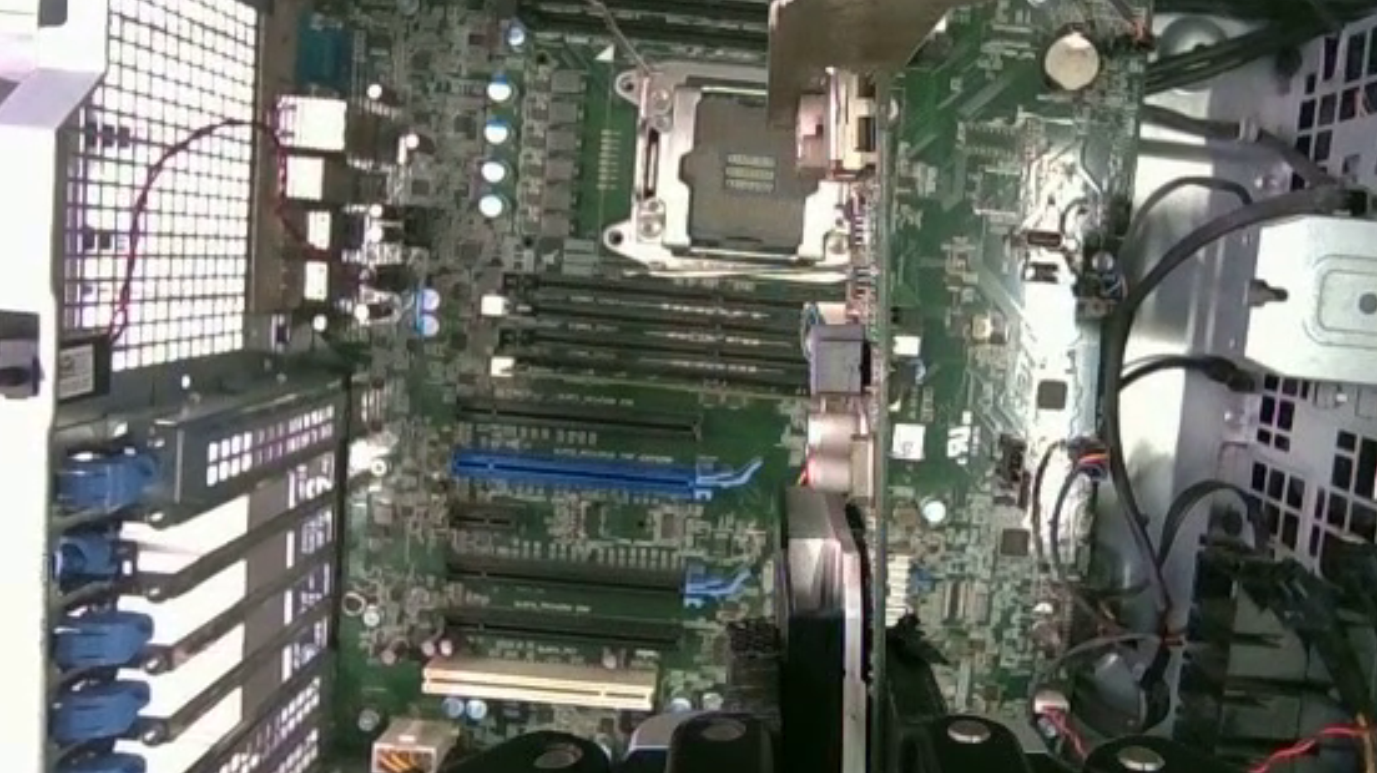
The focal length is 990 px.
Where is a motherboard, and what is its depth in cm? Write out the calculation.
Position in the image: (599, 305)
Opposite edges: (300, 316), (1093, 373)
Size in the image = √((1093 − 300)² + (373 − 316)²) = 795 px
True size ≈ 29.2 cm
Distance from the camera = focal length × true size ÷ size in the image = 990 × 29.2 ÷ 795 = 36.4 cm
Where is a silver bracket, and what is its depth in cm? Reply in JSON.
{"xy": [1370, 307], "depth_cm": 29.2}
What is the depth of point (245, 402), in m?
0.30
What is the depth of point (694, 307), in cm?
36.3
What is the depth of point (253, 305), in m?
0.33
